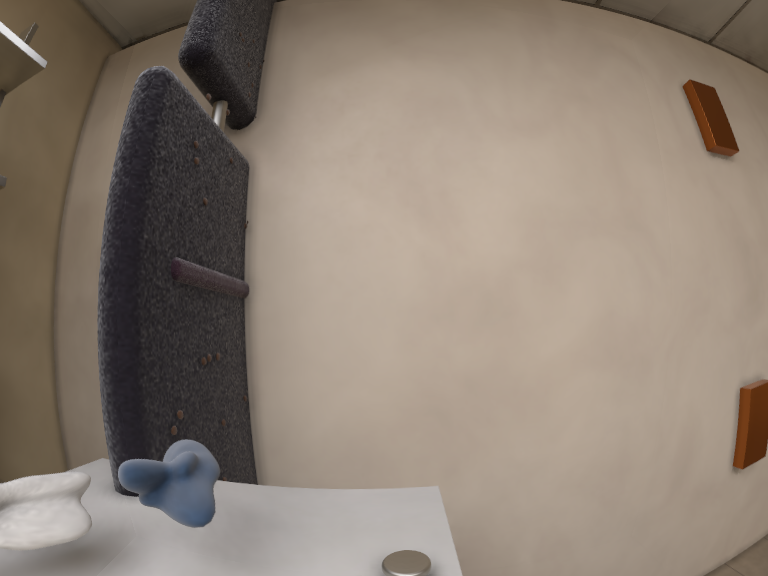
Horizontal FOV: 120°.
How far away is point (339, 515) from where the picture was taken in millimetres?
465

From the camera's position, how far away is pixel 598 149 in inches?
39.30

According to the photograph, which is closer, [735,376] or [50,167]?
[735,376]

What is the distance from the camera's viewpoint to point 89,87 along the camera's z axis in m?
1.089

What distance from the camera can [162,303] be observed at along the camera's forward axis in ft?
1.913

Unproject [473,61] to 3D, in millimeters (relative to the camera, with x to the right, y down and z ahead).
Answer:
(303, -766, 1051)

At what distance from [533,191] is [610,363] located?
557 millimetres

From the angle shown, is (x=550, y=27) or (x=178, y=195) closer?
(x=178, y=195)

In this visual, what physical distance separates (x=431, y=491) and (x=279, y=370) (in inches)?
22.09

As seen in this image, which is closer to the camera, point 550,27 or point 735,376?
point 735,376

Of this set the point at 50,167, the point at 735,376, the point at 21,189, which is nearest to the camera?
the point at 21,189

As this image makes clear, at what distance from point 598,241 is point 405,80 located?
0.783 m

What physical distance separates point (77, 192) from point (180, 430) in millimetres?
1149

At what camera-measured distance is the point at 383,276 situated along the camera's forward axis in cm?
97.2

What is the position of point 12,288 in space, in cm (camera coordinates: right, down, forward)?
(-128.0, 0.2, 79.7)

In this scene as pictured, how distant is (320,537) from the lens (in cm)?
39.9

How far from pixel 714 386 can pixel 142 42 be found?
8.876 ft

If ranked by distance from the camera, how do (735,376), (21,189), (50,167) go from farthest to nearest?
1. (50,167)
2. (735,376)
3. (21,189)

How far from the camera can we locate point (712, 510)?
81.8 cm

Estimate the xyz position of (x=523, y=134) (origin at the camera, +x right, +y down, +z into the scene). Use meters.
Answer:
(0.432, -0.475, 1.011)

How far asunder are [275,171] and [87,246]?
784 mm

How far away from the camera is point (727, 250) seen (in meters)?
0.939

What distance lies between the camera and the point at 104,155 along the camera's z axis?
3.513ft
